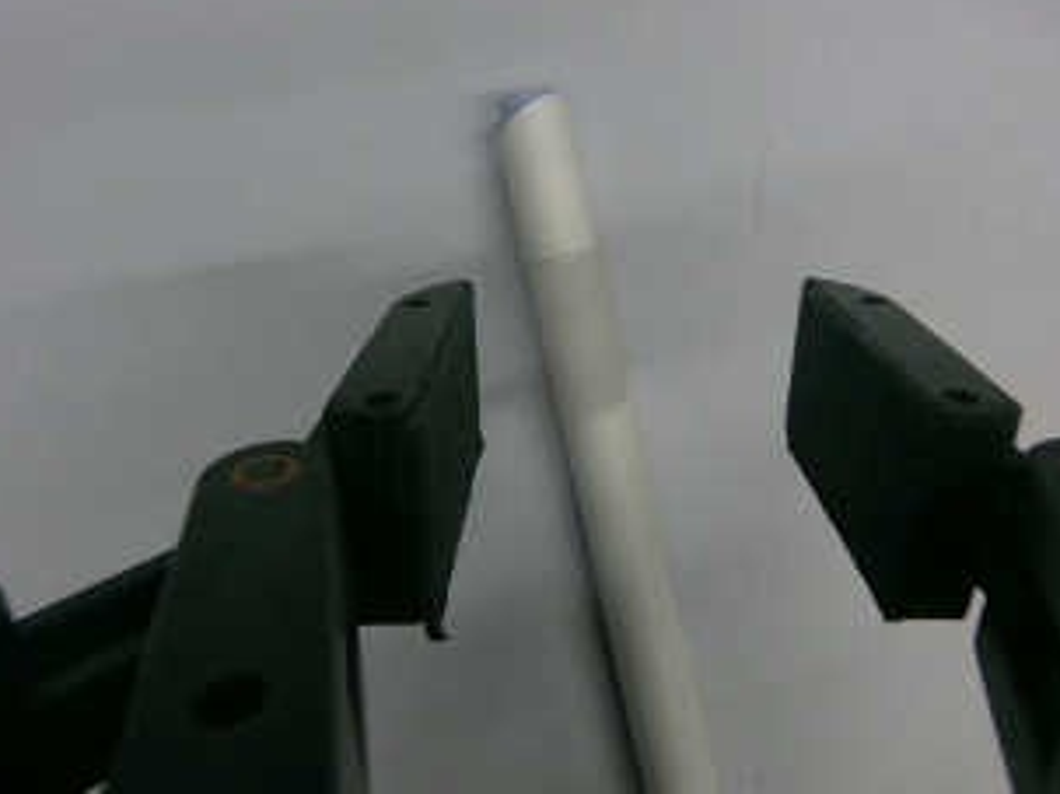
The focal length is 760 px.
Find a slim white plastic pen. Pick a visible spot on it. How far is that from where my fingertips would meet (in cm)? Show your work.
Where the fingertips would meet: pixel (651, 387), depth ~ 11.2 cm
Slim white plastic pen: pixel (596, 428), depth ~ 13.1 cm
Ahead = object depth - fingertip depth = 13.1 - 11.2 = 1.9 cm
Right of the fingertips ~ -0.8 cm
Down from the fingertips ~ 0.7 cm
Distance = sqrt(ahead**2 + right**2 + down**2) = sqrt(1.9**2 + (-0.8)**2 + 0.7**2) = 2.2 cm
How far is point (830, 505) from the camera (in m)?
0.10
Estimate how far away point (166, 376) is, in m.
0.12
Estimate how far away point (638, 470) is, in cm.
13.5
